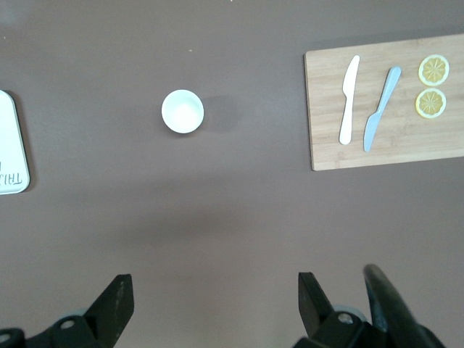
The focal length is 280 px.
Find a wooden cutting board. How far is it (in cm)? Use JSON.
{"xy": [408, 137], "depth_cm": 56.6}
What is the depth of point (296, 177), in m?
0.595
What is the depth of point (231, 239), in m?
0.616
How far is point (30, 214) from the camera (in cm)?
62.0
